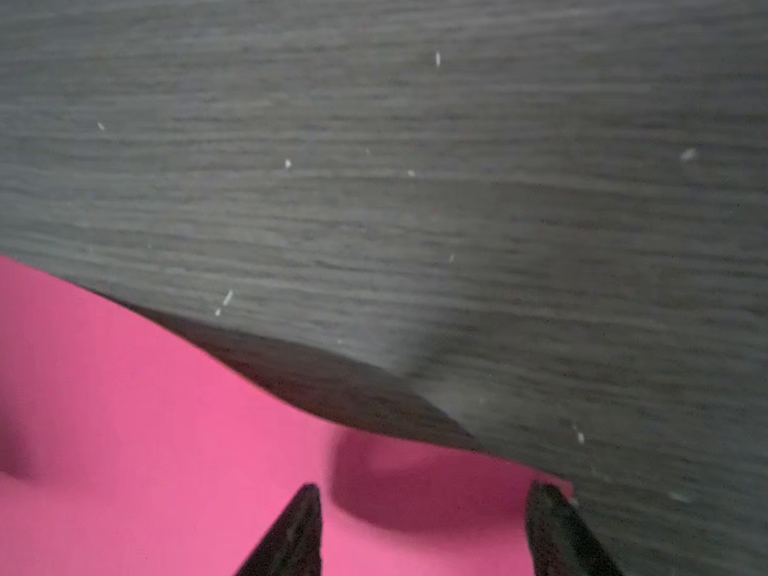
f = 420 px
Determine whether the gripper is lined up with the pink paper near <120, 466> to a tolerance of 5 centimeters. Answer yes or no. no
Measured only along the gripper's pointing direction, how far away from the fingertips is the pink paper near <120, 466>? 0.028 meters
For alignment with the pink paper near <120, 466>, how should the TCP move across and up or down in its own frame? 0.100 meters left and 0.024 meters down
